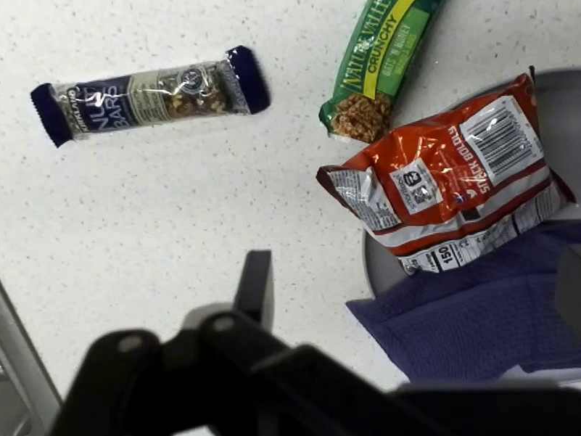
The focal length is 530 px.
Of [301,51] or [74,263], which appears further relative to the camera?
[74,263]

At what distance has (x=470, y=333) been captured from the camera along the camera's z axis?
15.73 inches

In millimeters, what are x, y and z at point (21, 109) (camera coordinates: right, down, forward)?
(-198, -81, 402)

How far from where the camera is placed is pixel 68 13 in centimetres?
36.3

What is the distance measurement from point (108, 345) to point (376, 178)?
0.23 meters

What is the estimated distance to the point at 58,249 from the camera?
0.46 meters

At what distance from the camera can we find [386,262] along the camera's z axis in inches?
15.80

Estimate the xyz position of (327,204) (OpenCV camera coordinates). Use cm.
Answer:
(2.8, -1.0, 39.7)

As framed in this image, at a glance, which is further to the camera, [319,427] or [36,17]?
[36,17]

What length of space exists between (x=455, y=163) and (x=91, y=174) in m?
0.28

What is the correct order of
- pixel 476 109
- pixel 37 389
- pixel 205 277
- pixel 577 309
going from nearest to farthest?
pixel 577 309
pixel 476 109
pixel 205 277
pixel 37 389

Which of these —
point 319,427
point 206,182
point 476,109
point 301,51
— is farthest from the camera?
point 206,182

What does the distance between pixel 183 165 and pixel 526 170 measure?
24.0 cm

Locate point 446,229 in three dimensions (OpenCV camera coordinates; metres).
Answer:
(0.094, 0.007, 0.315)

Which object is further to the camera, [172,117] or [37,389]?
[37,389]

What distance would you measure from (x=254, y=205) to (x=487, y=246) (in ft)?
0.57

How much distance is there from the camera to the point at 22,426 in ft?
1.90

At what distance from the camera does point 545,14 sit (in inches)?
12.40

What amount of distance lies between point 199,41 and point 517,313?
0.30 m

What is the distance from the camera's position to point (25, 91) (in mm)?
395

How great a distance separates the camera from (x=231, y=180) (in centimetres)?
40.1

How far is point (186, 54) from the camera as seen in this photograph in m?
0.36
